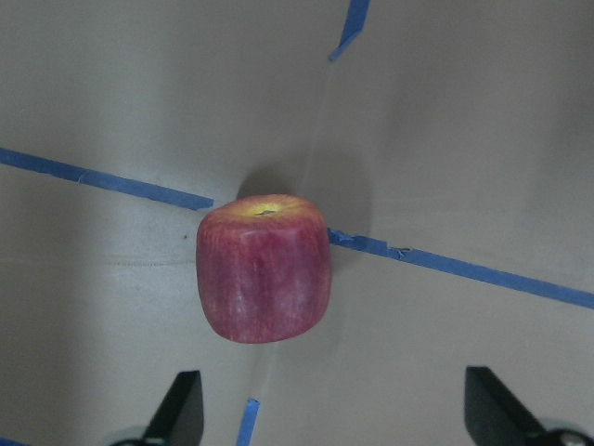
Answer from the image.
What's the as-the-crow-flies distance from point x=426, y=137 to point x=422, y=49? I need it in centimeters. That's roughly 4.7 cm.
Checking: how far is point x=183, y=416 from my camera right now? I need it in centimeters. The camera is 12.4 cm from point x=183, y=416.
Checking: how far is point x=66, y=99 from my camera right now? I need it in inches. About 9.9 in.
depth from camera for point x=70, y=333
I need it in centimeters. Somewhere near 30.3 cm.
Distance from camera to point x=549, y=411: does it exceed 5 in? yes
